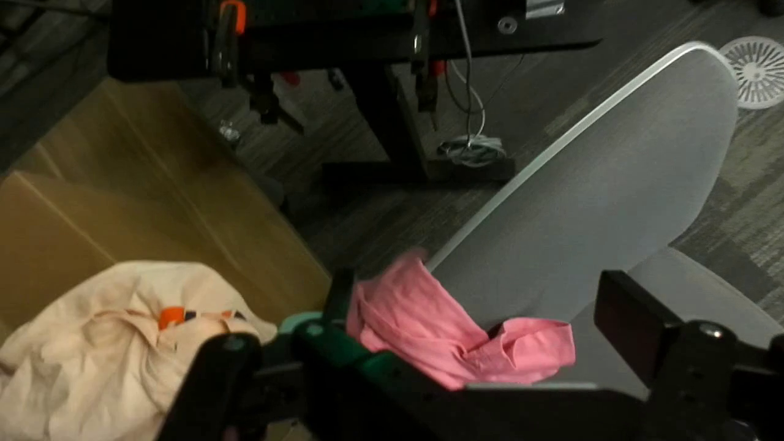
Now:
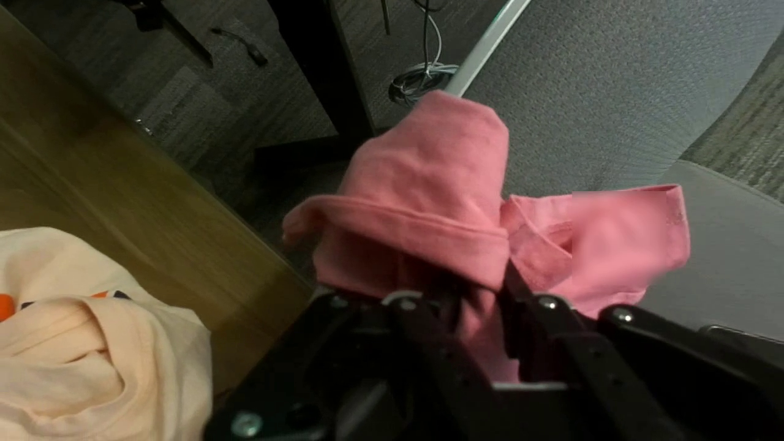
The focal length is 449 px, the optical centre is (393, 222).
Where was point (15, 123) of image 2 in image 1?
[160, 153]
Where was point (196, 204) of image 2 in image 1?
[278, 232]
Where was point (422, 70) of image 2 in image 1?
[465, 141]
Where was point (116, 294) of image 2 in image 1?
[236, 313]
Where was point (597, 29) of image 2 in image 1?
[511, 240]
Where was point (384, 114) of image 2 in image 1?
[437, 146]
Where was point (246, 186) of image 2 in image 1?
[311, 192]
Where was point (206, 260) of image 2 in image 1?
[279, 275]
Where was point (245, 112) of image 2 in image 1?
[318, 128]
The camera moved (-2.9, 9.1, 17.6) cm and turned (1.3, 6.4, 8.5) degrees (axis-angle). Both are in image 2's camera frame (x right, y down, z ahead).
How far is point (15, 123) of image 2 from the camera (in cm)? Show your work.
Match in image 1: (160, 153)
Lens distortion: small
Without the rotation = (160, 153) rotated by (-1.3, -6.4, -8.5) degrees = (85, 200)
Parallax in y = 200 - 123 = 77 px
Pixels from centre = 200 - 222 = -22 px
Depth = (focal length * move down - pixels from centre * move ahead) / parallax = (449 * 9.1 - (-22) * 17.6) / 77 = (4085.9 - (-387.2)) / 77 = 4473.1 / 77 = 58.1 cm
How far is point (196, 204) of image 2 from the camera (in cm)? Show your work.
Match in image 1: (278, 232)
Lens distortion: small
Without the rotation = (278, 232) rotated by (-1.3, -6.4, -8.5) degrees = (226, 264)
Parallax in y = 264 - 204 = 60 px
Pixels from centre = 264 - 222 = 42 px
Depth = (focal length * move down - pixels from centre * move ahead) / parallax = (449 * 9.1 - 42 * 17.6) / 60 = (4085.9 - 739.2) / 60 = 3346.7 / 60 = 55.8 cm
